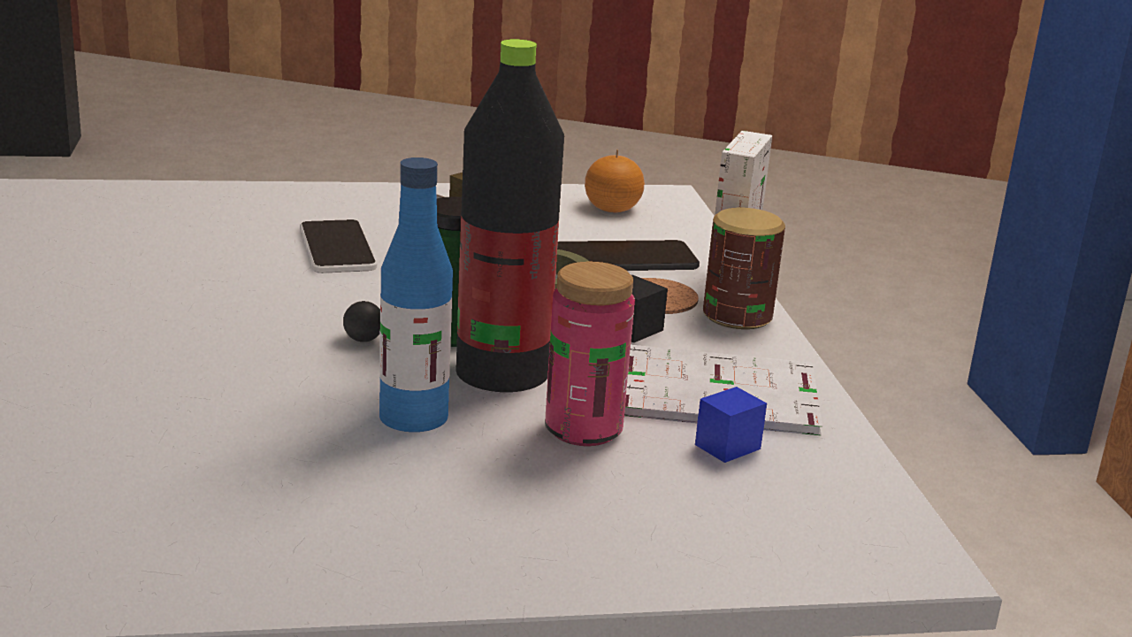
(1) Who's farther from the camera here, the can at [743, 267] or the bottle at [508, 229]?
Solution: the can
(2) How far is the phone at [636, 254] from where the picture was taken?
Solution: 5.2 ft
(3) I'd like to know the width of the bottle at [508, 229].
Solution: 0.3 ft
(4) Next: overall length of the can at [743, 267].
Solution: 0.4 ft
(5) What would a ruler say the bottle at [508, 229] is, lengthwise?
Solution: 1.0 ft
